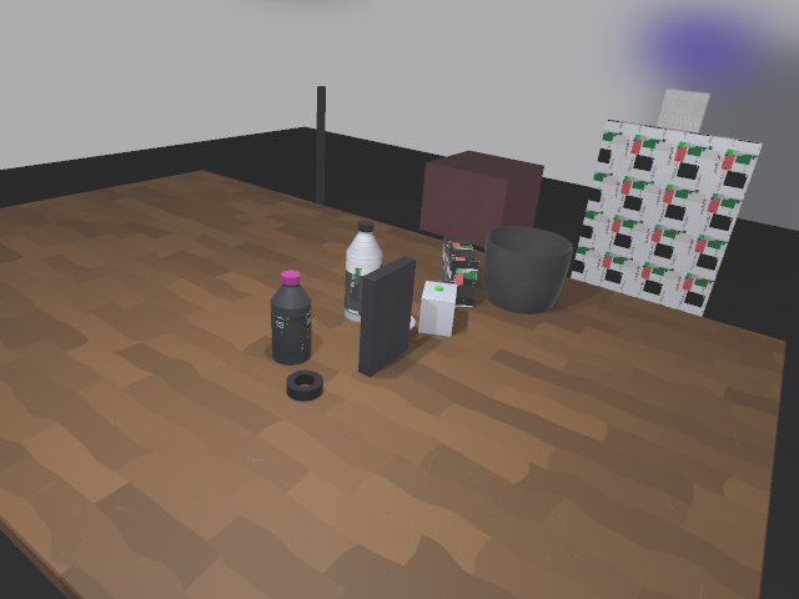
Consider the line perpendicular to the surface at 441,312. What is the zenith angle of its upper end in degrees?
90
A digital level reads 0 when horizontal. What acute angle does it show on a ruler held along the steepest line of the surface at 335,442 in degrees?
0
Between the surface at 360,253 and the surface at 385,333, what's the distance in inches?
7.3
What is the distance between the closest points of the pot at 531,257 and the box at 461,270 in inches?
0.9
